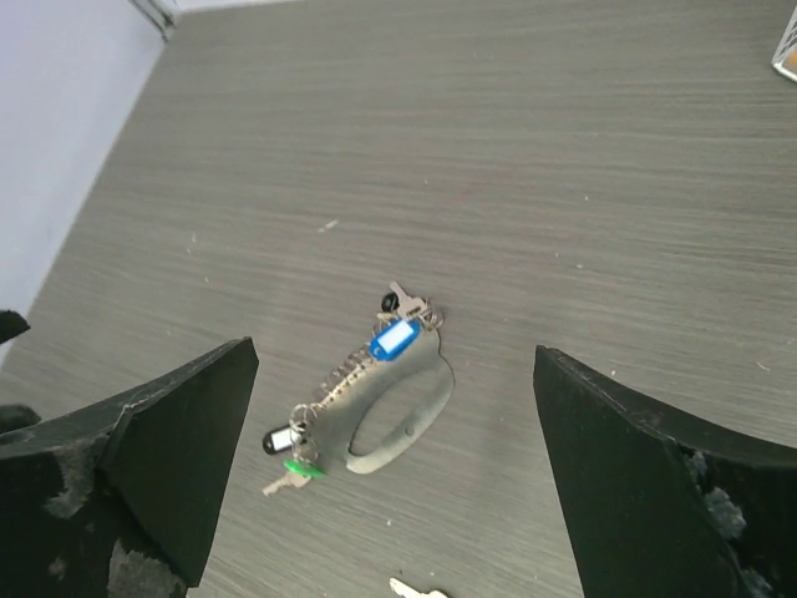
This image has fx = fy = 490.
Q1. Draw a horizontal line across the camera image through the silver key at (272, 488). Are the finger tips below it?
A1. No.

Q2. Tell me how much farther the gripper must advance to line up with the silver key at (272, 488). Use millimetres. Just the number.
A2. 66

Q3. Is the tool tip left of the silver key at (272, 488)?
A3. No.

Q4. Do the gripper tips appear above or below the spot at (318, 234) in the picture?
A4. Below.

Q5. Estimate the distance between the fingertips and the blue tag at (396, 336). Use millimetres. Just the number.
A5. 277

